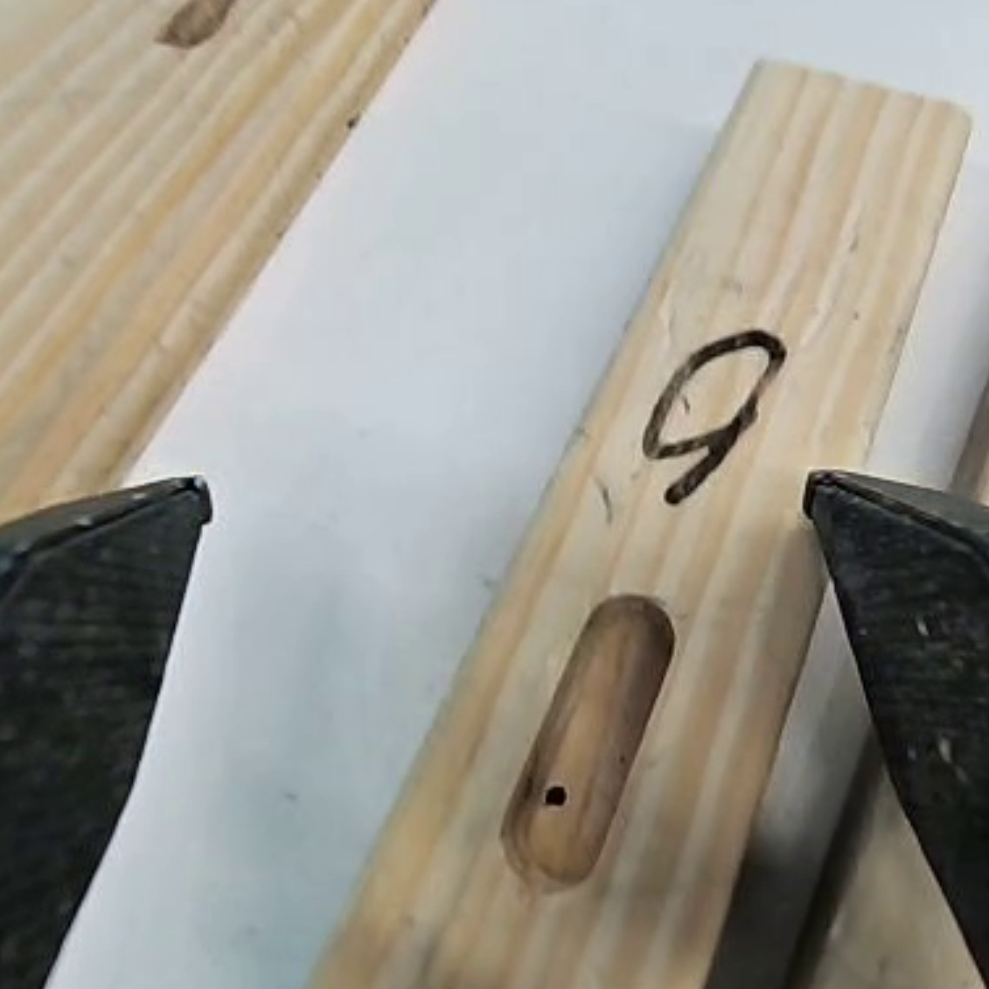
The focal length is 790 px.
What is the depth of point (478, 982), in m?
0.08
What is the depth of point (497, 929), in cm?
8.6
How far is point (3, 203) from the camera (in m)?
0.15
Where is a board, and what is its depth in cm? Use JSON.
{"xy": [528, 929], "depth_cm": 8.5}
